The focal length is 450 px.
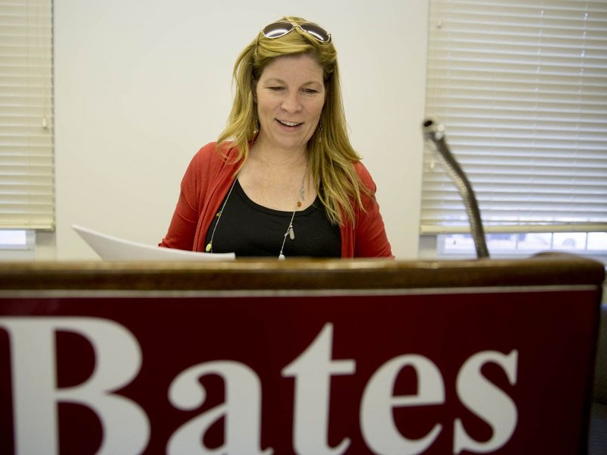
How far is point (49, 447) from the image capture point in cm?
49

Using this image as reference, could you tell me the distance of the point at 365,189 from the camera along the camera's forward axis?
1.45 meters

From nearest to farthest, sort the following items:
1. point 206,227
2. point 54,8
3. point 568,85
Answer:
point 206,227 < point 54,8 < point 568,85

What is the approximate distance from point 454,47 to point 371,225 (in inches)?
57.5

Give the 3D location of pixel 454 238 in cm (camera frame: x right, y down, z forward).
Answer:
(92, 7, 273)

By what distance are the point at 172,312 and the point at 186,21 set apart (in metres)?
2.03

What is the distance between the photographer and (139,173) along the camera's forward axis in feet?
7.27

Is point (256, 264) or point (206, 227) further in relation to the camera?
point (206, 227)

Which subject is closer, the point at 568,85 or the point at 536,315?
the point at 536,315

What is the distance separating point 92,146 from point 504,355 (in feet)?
6.98

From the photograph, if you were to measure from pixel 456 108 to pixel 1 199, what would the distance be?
2.41 meters

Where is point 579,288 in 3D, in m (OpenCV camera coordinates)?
(0.35, 0.08, 0.57)

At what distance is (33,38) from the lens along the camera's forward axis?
2.11 metres

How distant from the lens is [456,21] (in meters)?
2.38

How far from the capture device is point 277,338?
1.68 feet

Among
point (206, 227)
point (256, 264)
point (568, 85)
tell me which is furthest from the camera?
point (568, 85)

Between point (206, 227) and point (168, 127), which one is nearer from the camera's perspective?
point (206, 227)

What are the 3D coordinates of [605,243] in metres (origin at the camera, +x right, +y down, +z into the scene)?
(1.93, 0.10, 2.91)

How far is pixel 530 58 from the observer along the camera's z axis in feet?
8.20

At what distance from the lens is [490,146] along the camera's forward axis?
8.24ft

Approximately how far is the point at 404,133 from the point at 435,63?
412 mm

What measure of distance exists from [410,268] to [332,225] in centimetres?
86

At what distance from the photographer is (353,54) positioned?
2.28m
